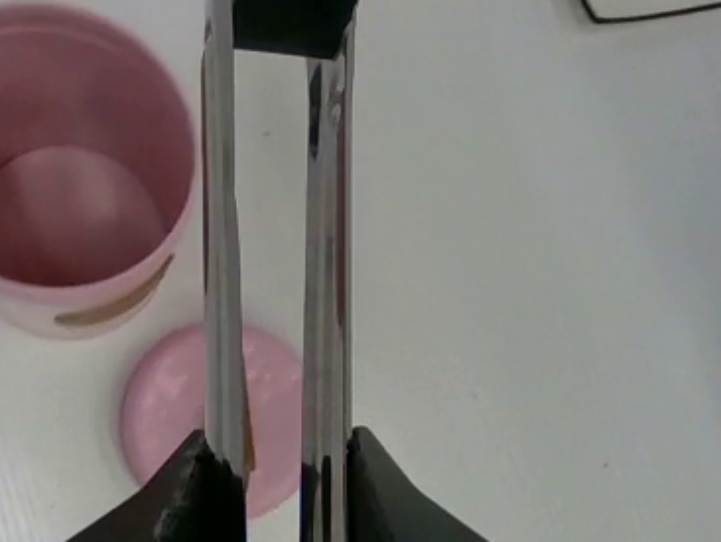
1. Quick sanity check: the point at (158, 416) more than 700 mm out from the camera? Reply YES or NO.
NO
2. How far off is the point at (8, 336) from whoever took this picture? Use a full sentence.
The point at (8, 336) has a depth from the camera of 388 mm.
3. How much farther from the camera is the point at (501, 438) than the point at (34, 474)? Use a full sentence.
From the viewpoint, the point at (501, 438) is farther than the point at (34, 474) by approximately 87 mm.
